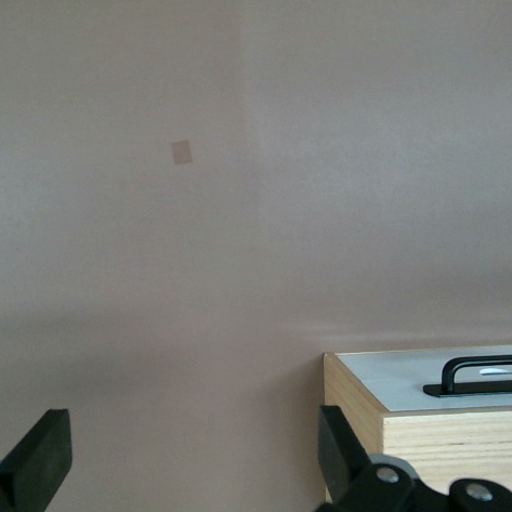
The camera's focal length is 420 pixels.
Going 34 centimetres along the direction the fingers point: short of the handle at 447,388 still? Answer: no
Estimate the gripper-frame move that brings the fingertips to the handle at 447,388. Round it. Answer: 23 centimetres to the right; 9 centimetres down; 25 centimetres forward
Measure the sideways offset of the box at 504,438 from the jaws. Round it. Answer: 26 centimetres to the right
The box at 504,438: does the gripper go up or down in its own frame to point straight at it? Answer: down
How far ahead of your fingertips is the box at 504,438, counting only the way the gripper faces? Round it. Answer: 20 centimetres
